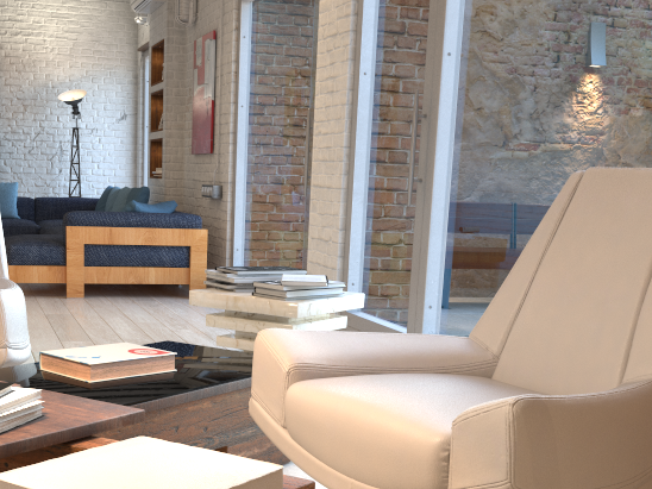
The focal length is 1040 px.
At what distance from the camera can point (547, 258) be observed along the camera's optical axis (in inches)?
114

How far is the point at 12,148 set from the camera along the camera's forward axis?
12.0 metres

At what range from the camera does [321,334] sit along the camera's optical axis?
9.28 ft

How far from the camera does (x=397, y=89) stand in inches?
212

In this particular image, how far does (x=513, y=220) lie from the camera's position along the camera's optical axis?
4228mm

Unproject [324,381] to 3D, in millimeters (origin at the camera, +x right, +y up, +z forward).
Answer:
(-4, -347, 2627)

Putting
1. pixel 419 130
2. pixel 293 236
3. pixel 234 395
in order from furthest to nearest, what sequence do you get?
pixel 293 236 > pixel 419 130 > pixel 234 395

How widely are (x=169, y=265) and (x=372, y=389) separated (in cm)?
561

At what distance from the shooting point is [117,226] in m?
7.81

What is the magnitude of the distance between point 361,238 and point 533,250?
112 inches

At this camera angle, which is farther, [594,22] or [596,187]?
[594,22]

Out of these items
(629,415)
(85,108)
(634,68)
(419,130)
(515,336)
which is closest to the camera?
(629,415)

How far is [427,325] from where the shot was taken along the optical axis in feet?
15.9

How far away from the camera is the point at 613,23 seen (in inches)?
145

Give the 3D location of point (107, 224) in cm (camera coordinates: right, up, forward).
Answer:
(-163, 15, 778)

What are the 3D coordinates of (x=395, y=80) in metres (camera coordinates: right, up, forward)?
(0.34, 0.80, 5.41)

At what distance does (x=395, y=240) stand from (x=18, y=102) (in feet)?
25.8

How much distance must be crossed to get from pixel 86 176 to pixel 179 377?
9.64m

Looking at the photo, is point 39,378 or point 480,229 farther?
point 480,229

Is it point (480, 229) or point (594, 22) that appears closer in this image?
point (594, 22)

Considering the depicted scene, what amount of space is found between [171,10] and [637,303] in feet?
25.5

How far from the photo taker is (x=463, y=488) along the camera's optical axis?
2.08 metres

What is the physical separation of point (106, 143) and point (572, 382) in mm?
10276
